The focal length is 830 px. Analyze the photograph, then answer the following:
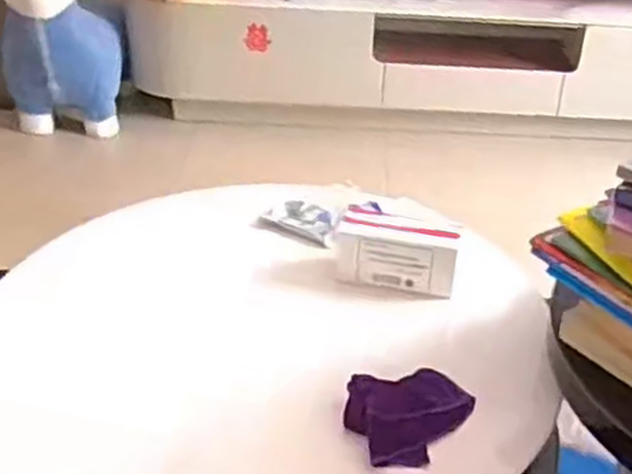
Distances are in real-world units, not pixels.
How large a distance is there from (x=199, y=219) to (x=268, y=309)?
0.227 metres

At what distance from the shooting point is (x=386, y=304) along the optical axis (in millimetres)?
1240

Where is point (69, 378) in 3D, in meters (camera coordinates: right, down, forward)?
(-0.309, 0.179, 1.073)

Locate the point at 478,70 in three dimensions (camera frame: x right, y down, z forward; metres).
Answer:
(0.509, -0.519, 2.553)

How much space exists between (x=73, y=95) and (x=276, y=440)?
6.024 feet

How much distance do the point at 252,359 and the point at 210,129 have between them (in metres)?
1.668

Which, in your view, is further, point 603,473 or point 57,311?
point 603,473

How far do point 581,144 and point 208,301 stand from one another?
1627mm

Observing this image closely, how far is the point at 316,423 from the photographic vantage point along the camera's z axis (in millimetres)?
975

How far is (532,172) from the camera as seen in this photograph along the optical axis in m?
2.561

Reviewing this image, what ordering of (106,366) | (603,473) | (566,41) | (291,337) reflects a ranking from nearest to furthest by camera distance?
1. (106,366)
2. (291,337)
3. (603,473)
4. (566,41)

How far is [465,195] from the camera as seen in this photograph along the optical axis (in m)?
2.611

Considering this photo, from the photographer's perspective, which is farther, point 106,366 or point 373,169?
point 373,169

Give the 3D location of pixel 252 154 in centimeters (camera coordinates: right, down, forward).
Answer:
(-20.4, -26.7, 271.9)

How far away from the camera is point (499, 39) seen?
99.32 inches

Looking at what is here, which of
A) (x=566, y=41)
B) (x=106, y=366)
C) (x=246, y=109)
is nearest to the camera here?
(x=106, y=366)

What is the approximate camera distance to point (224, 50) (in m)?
2.503

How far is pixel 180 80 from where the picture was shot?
2.612m

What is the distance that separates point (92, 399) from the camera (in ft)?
3.386

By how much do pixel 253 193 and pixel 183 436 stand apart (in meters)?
0.562

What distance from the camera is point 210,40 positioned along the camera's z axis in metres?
2.493

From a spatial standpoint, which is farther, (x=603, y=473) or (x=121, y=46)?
(x=121, y=46)

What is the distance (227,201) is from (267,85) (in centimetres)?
120.7
